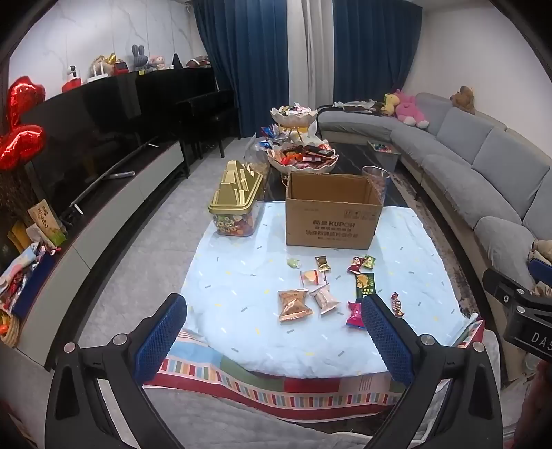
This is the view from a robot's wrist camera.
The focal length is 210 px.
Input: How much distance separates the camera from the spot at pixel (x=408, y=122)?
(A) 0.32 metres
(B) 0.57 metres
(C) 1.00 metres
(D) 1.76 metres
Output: (D)
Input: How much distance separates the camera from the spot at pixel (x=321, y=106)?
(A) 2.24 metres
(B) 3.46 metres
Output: (A)
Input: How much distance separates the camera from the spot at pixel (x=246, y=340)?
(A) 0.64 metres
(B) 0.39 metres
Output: (B)
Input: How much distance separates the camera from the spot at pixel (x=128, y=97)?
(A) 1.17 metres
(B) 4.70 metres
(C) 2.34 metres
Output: (A)
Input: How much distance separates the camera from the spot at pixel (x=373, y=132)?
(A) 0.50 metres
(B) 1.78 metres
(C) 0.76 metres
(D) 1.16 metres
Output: (B)
